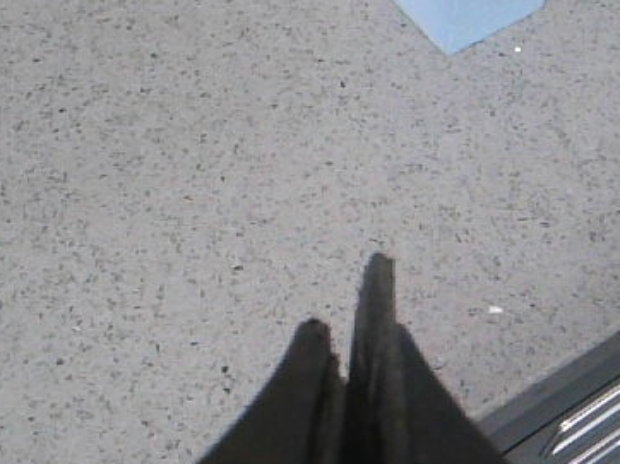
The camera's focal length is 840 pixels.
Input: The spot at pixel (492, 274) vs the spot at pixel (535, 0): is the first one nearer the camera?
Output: yes
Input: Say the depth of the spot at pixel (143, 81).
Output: 0.387 m
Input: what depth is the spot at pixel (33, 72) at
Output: 0.391 m
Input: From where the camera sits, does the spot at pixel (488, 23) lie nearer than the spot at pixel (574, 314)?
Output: no
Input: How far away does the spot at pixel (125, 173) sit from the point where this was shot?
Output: 0.362 m
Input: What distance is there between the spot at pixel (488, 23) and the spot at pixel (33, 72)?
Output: 0.210 m
